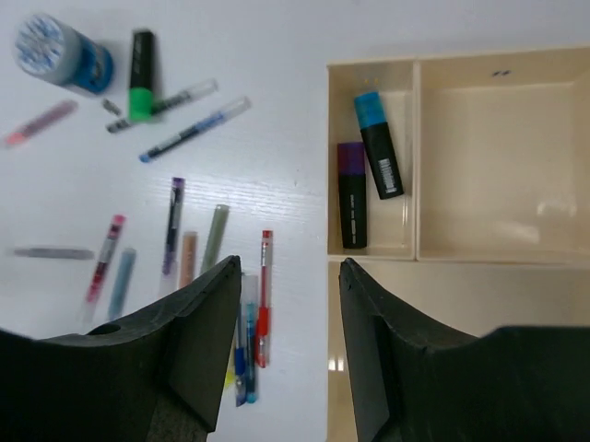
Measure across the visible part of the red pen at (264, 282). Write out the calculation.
True size ≈ 14.8 cm
Edge pixels: (262, 366), (266, 230)
Size in pixels = √((266 − 262)² + (366 − 230)²) = 136 px
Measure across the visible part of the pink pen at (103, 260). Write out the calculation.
True size ≈ 14.1 cm
Edge pixels: (84, 320), (119, 214)
Size in pixels = √((119 − 84)² + (320 − 214)²) = 112 px
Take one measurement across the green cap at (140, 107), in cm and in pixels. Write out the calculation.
True size ≈ 3.7 cm
Edge pixels: (140, 121), (141, 88)
Size in pixels = √((141 − 140)² + (121 − 88)²) = 33 px
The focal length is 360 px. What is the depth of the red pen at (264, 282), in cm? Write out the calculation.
Distance from the camera = focal length × true size ÷ size in pixels = 360 × 14.8 ÷ 136 = 39.2 cm
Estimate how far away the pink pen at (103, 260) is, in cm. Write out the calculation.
Distance from the camera = focal length × true size ÷ size in pixels = 360 × 14.1 ÷ 112 = 45.3 cm
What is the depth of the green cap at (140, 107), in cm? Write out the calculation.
Distance from the camera = focal length × true size ÷ size in pixels = 360 × 3.7 ÷ 33 = 40.4 cm
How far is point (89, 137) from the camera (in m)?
0.436
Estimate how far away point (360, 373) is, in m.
0.095
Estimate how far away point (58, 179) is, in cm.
44.6
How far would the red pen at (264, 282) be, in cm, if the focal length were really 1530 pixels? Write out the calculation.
Distance from the camera = focal length × true size ÷ size in pixels = 1530 × 14.8 ÷ 136 = 166.5 cm
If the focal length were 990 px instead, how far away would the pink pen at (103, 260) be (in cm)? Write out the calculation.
Distance from the camera = focal length × true size ÷ size in pixels = 990 × 14.1 ÷ 112 = 124.6 cm
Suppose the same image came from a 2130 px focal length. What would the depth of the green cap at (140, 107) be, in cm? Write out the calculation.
Distance from the camera = focal length × true size ÷ size in pixels = 2130 × 3.7 ÷ 33 = 238.8 cm
